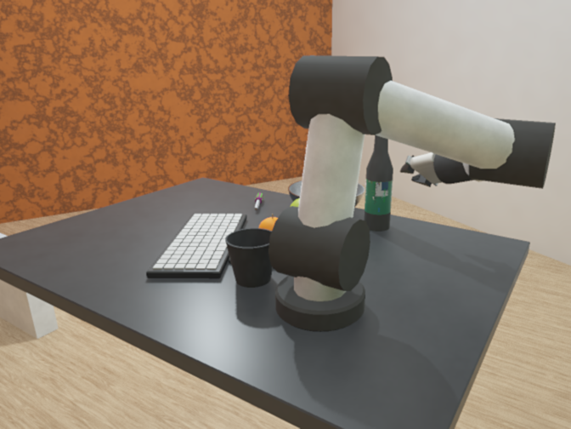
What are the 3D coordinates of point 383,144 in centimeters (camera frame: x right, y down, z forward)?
(21.1, -15.0, 94.9)

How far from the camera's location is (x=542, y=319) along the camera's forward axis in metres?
2.19

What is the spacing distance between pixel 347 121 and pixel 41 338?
2.14 m

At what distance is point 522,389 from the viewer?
174.1 cm

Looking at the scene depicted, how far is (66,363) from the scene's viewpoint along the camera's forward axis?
6.654ft

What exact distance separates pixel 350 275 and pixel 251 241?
240 millimetres

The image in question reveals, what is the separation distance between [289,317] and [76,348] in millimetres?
1809

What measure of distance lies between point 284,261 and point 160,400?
1394 mm

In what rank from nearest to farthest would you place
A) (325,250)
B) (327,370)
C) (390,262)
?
(327,370) < (325,250) < (390,262)

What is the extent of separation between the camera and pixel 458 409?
0.50m

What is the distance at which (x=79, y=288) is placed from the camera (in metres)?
0.79

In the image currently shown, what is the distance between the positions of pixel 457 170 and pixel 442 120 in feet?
0.58

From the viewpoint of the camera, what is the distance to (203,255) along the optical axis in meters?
0.86

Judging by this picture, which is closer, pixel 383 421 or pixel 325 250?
pixel 383 421

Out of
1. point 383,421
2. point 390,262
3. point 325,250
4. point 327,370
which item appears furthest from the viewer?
point 390,262

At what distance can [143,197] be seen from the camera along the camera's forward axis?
126.9cm

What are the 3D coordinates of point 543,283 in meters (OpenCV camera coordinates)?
(1.525, 0.404, 2.542)

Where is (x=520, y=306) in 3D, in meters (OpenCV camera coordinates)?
(1.262, 0.490, 2.319)

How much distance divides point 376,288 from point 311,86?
0.35 m

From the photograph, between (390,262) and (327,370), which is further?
(390,262)

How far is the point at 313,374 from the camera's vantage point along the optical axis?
1.845 ft

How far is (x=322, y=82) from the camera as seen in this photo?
0.60 meters
